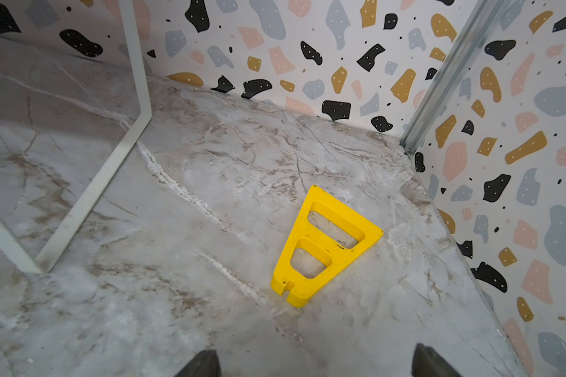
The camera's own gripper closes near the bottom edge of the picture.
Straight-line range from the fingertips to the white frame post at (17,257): 194 mm.
